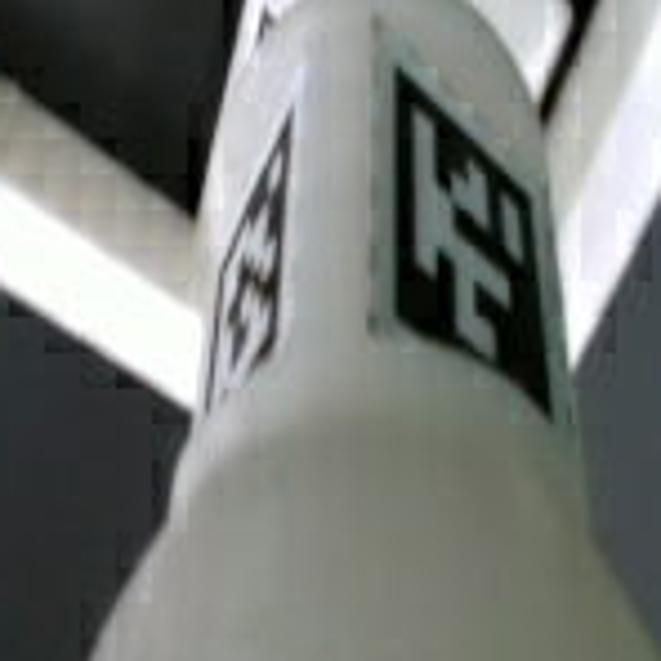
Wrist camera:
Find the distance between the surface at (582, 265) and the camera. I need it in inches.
approximately 8.3 inches
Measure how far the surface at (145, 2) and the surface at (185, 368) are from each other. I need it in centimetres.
approximately 6.4 centimetres
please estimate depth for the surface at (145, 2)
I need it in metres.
approximately 0.215 metres
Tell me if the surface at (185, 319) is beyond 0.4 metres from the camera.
nope
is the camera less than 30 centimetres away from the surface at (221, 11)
yep
